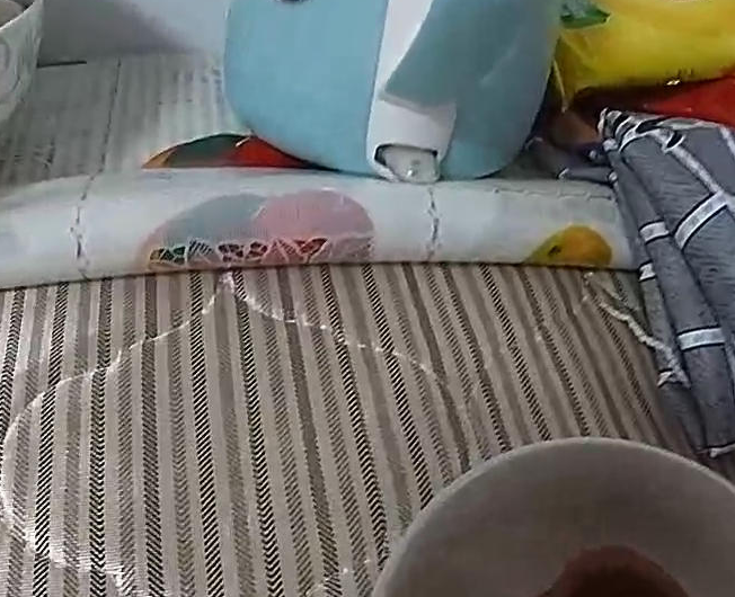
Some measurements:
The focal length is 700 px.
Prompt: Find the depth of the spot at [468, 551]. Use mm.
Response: It's about 137 millimeters away.

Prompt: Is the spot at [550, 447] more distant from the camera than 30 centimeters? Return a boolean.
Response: False

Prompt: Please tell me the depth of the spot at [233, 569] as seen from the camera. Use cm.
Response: Depth: 17.2 centimeters.

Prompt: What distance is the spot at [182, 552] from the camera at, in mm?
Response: It's 172 millimeters away.

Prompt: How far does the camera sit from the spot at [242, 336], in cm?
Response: Depth: 22.9 centimeters.

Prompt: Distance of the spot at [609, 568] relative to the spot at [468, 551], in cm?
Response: About 3.0 centimeters.

